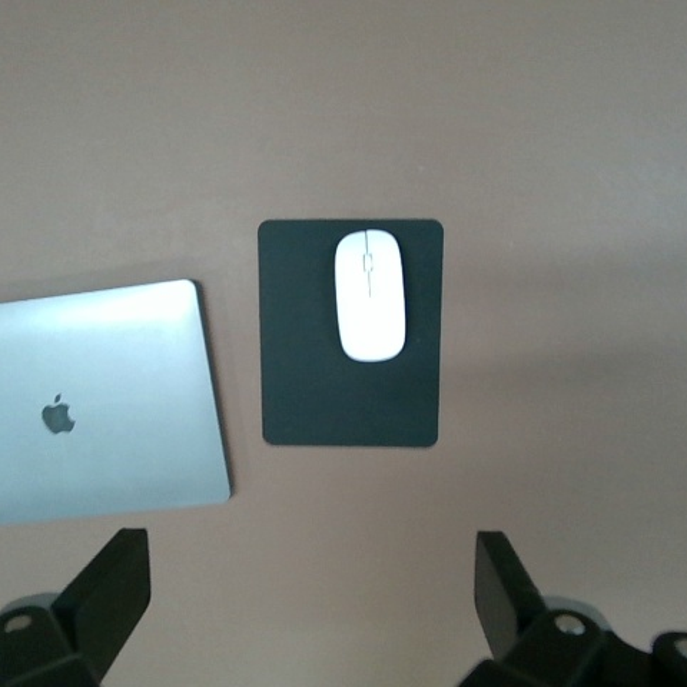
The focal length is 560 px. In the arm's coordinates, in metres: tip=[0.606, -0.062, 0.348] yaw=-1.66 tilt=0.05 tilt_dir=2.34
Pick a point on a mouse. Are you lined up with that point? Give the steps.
Mouse: at (368, 258)
Where the gripper would land: (348, 369)
Gap right in the picture ~ 0.020 m
Gap up in the picture ~ 0.100 m
Picture right, in the arm's axes = (cos(yaw), sin(yaw)) = (cos(-1.66), sin(-1.66)) = (-0.089, -0.996)
Picture up, in the arm's axes = (-sin(yaw), cos(yaw)) = (0.996, -0.089)
Move = gap right * picture right + gap up * picture up = 0.020 * (-0.089, -0.996) + 0.100 * (0.996, -0.089) = (0.098, -0.029) m
Target = tip + move = (0.606, -0.062) + (0.098, -0.029) = (0.704, -0.091) m
Length of the move = sqrt(0.098**2 + (-0.029)**2) = 0.102 m
Lined up (within 0.02 m)? 0.102 >= 0.02, so no
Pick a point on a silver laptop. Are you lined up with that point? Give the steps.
Silver laptop: at (63, 407)
Where the gripper would land: (348, 369)
Gap right in the picture ~ -0.267 m
Gap up in the picture ~ -0.031 m
Picture right, in the arm's axes = (cos(yaw), sin(yaw)) = (cos(-1.66), sin(-1.66)) = (-0.089, -0.996)
Picture up, in the arm's axes = (-sin(yaw), cos(yaw)) = (0.996, -0.089)
Move = gap right * picture right + gap up * picture up = -0.267 * (-0.089, -0.996) + (-0.031) * (0.996, -0.089) = (-0.007, 0.269) m
Target = tip + move = (0.606, -0.062) + (-0.007, 0.269) = (0.599, 0.207) m
Length of the move = sqrt((-0.007)**2 + 0.269**2) = 0.269 m
Lined up (within 0.02 m)? 0.269 >= 0.02, so no
